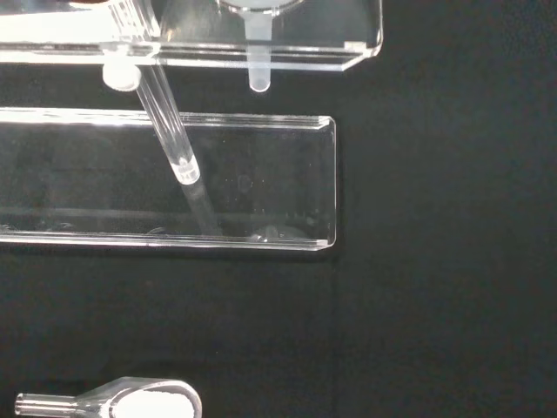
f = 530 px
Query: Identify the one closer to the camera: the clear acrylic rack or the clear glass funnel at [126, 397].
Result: clear glass funnel
